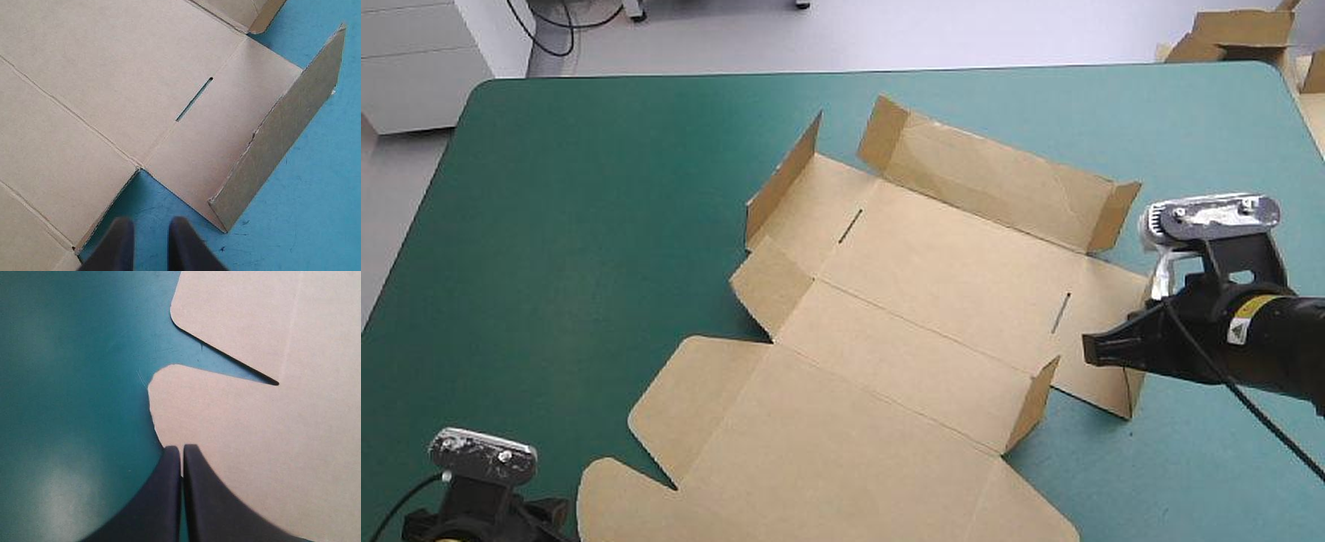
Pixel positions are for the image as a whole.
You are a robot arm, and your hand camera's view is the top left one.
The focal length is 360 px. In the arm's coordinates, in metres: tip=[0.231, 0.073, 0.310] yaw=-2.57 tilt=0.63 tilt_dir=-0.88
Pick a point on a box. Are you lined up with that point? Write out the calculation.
Box: pixel (57, 84)
Going straight down, the gripper lands at: (165, 246)
Gap right in the image ≈ -0.118 m
Gap up in the image ≈ 0.168 m
Image right, in the arm's axes = (cos(yaw), sin(yaw)) = (cos(-2.57), sin(-2.57)) = (-0.841, -0.541)
Image up, in the arm's axes = (-sin(yaw), cos(yaw)) = (0.541, -0.841)
Move = gap right × image right + gap up × image up = -0.118 × (-0.841, -0.541) + 0.168 × (0.541, -0.841) = (0.190, -0.077) m
Target = tip + move = (0.231, 0.073) + (0.190, -0.077) = (0.421, -0.004) m
Distance to move = √(0.190² + (-0.077)²) = 0.205 m
Lined up (within 0.02 m)? 0.205 ≥ 0.02, so no
